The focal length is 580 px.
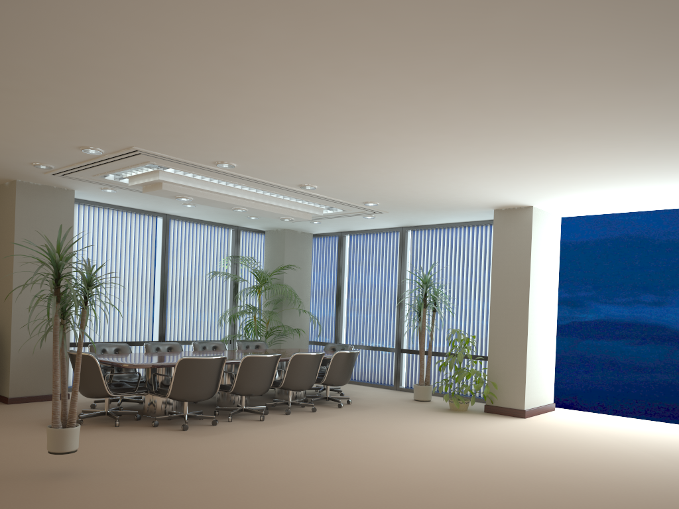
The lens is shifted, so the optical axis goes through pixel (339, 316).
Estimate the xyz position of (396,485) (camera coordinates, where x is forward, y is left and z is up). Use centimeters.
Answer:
(487, -47, -141)

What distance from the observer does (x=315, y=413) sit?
26.7 ft

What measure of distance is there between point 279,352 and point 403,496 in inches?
188

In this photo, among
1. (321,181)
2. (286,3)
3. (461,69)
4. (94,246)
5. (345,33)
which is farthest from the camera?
(94,246)

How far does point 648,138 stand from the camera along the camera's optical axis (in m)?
5.09

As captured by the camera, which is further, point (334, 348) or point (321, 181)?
point (334, 348)

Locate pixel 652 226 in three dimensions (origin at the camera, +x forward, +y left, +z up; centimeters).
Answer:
(3132, -1675, 481)

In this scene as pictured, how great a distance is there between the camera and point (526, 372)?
8.39m

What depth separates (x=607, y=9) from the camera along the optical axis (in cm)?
302

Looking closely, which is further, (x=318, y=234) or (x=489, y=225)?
(x=318, y=234)

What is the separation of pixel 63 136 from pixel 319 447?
4.02 metres

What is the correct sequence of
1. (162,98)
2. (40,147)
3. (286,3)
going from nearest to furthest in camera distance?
(286,3)
(162,98)
(40,147)

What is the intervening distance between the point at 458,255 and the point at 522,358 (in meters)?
2.55

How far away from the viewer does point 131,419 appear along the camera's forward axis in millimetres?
7230

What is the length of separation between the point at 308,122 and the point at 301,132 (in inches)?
11.2

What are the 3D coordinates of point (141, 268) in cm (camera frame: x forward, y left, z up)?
(1019, 345, 85)

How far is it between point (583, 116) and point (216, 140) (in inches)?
129

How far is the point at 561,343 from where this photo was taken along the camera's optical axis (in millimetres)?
32811

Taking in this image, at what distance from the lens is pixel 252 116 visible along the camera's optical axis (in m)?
4.93

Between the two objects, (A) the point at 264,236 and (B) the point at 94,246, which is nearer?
(B) the point at 94,246

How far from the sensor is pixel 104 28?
3.43 metres

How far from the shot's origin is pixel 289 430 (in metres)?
6.92

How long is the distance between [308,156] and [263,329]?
5.78 meters
